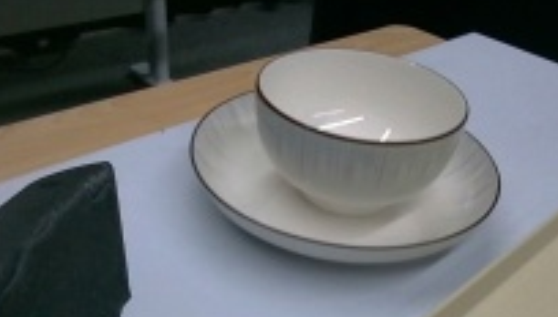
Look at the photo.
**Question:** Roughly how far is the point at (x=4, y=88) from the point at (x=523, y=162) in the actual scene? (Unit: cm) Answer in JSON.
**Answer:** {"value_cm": 182.9}

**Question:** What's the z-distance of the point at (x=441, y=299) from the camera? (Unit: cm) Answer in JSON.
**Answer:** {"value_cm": 29.3}

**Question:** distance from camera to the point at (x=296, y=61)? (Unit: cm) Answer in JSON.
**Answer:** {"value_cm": 36.1}

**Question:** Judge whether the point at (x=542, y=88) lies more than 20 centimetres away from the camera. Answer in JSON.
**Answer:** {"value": true}

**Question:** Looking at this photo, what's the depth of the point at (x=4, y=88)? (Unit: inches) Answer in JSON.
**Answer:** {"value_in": 75.8}

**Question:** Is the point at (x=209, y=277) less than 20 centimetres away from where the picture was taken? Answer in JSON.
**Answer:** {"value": false}

